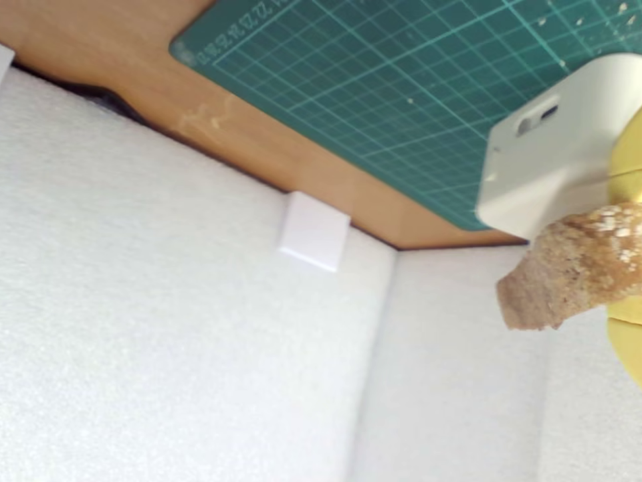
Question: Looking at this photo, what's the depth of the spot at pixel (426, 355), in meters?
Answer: 0.52 m

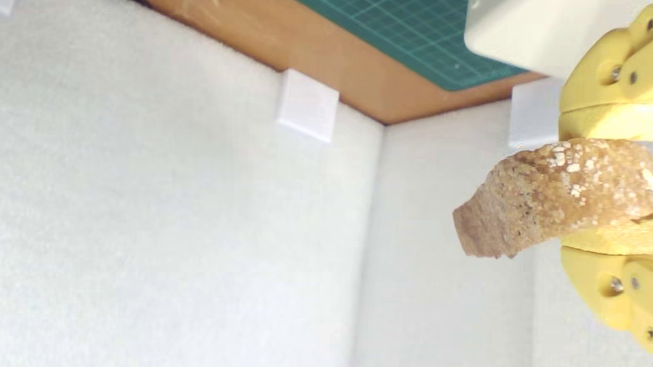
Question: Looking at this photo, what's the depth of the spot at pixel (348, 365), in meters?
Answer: 0.58 m

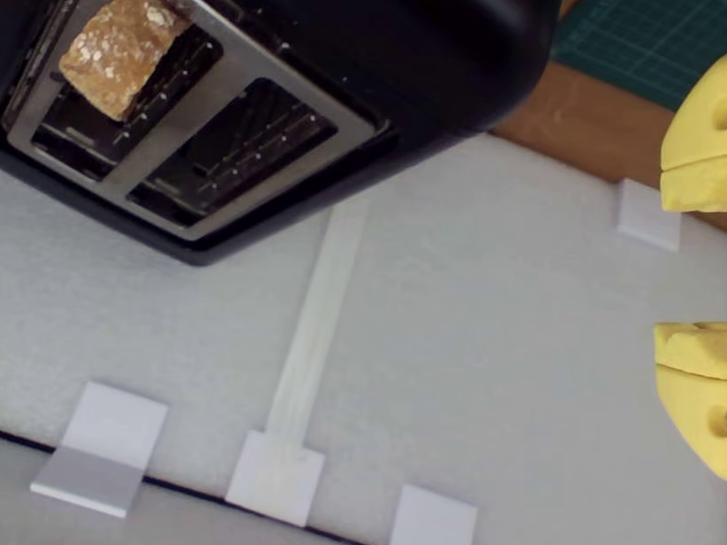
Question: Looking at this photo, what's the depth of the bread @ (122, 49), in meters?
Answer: 0.31 m

